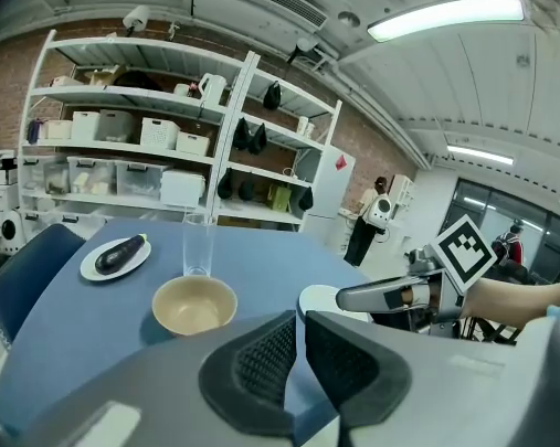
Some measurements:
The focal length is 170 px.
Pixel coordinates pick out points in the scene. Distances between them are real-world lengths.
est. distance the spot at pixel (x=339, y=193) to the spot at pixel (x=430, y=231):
3.40 metres
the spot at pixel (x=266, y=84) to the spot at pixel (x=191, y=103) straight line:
0.70 metres
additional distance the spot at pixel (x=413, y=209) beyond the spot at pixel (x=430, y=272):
3.57 metres
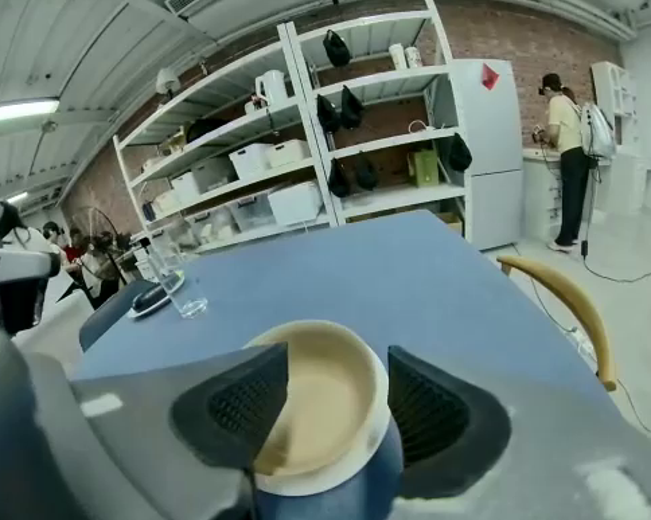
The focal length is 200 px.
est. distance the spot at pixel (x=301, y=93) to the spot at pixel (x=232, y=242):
1.25 metres
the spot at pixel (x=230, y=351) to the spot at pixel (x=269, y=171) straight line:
1.35 metres
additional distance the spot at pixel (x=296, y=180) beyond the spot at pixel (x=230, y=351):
1.66 metres
